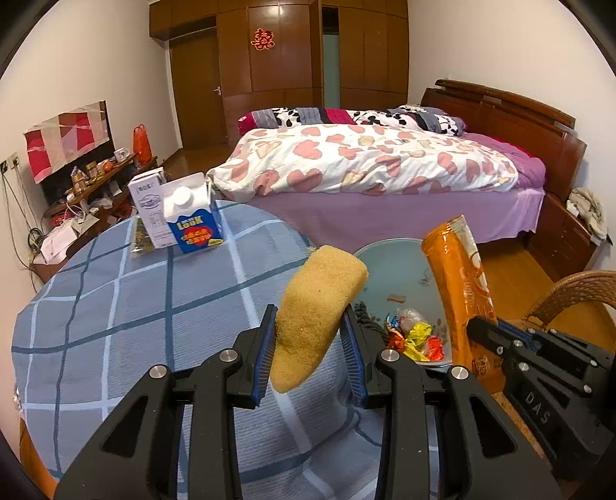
### Estimate how far the wrapper near x=458, y=285 lies from the yellow sponge near x=318, y=308 in the physical scene. Use a full sentence.
Going straight from the yellow sponge near x=318, y=308 to the wrapper near x=458, y=285 covers 4.7in.

### Estimate how far the flat packet near x=139, y=235 lies from the bed near x=385, y=173 in the physical scene. Use a full sentence.
Going straight from the bed near x=385, y=173 to the flat packet near x=139, y=235 covers 29.9in.

### Estimate how far the blue milk carton near x=195, y=219 lies from the white carton near x=148, y=204 in the physical scene. Use a full sentence.
Going straight from the white carton near x=148, y=204 to the blue milk carton near x=195, y=219 covers 3.5in.

### Estimate how far the blue checked table near x=127, y=304 lies from the point at x=283, y=441 in the physical scene. Use a full sentence.
Going straight from the point at x=283, y=441 to the blue checked table near x=127, y=304 covers 10.9in.

